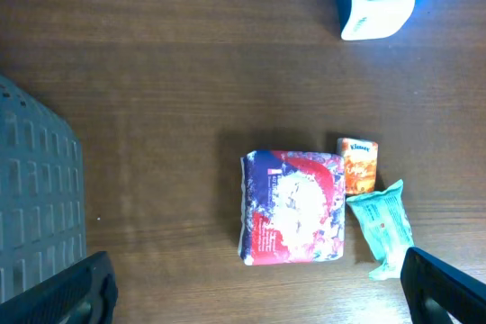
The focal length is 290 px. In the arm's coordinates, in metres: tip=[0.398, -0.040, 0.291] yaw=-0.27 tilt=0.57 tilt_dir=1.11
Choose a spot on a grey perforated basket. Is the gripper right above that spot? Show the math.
Grey perforated basket: at (28, 219)
Where the gripper would land: (231, 211)
Gap right in the picture ≈ -0.169 m
Gap up in the picture ≈ 0.000 m
Picture right, in the arm's axes = (cos(yaw), sin(yaw)) = (cos(-0.27), sin(-0.27)) = (0.964, -0.267)
Picture up, in the arm's axes = (-sin(yaw), cos(yaw)) = (0.267, 0.964)
Move = gap right × picture right + gap up × picture up = -0.169 × (0.964, -0.267) + 0.000 × (0.267, 0.964) = (-0.163, 0.045) m
Goal = tip + move = (0.398, -0.040) + (-0.163, 0.045) = (0.235, 0.005) m
Distance to move = √((-0.163)² + 0.045²) = 0.169 m
Lined up (within 0.02 m)? 0.169 ≥ 0.02, so no
